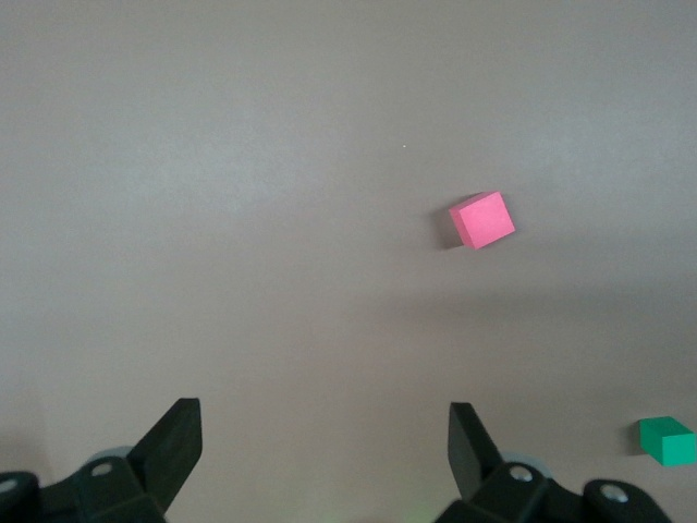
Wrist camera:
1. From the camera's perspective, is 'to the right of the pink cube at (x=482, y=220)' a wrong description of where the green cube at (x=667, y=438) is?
No
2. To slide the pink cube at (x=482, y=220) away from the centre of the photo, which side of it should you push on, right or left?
Left
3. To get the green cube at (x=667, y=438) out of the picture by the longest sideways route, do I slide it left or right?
Left
